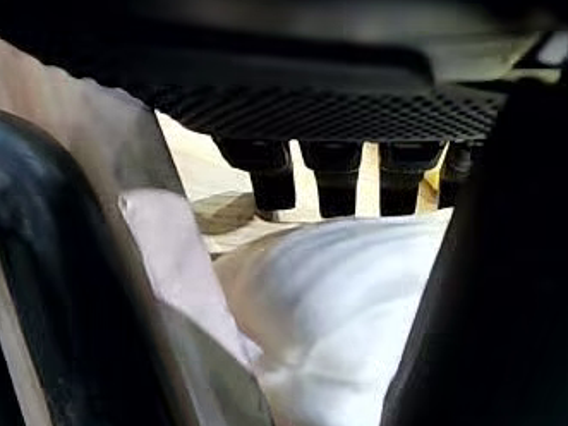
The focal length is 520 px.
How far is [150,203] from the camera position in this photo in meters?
0.09

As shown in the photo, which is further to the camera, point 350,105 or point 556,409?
point 350,105

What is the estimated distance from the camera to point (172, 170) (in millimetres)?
89

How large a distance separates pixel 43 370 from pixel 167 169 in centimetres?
3.5

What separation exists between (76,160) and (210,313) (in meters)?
0.03

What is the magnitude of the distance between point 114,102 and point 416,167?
61 mm

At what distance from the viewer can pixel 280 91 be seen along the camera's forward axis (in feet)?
0.23

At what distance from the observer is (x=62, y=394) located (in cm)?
7.6

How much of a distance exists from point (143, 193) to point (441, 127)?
0.152ft

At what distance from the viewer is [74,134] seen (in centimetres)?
9.3

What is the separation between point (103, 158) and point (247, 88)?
31 millimetres

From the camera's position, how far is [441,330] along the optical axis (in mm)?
51

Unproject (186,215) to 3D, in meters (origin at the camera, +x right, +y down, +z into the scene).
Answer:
(-0.015, 0.001, 0.085)

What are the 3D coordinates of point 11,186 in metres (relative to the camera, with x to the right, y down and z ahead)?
(-0.040, -0.003, 0.087)

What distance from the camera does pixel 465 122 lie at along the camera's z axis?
0.07 m

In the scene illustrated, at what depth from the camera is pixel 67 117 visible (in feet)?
0.31

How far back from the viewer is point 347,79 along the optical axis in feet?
0.21

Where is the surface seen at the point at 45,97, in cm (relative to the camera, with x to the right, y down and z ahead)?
(-3.9, -1.8, 10.0)

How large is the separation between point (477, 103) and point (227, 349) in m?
0.05
